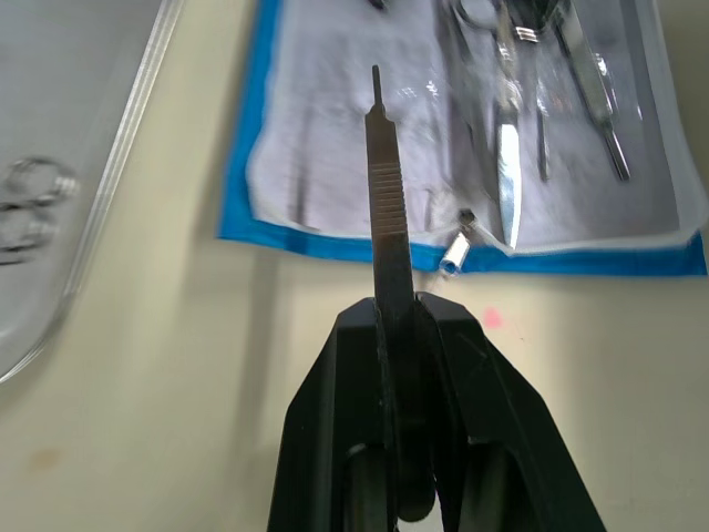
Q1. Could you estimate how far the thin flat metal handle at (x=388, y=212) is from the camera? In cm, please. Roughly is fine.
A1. 11 cm

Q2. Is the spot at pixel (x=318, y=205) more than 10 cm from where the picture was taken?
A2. yep

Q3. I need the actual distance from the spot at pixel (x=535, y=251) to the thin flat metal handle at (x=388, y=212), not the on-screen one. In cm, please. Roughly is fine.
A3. 9 cm

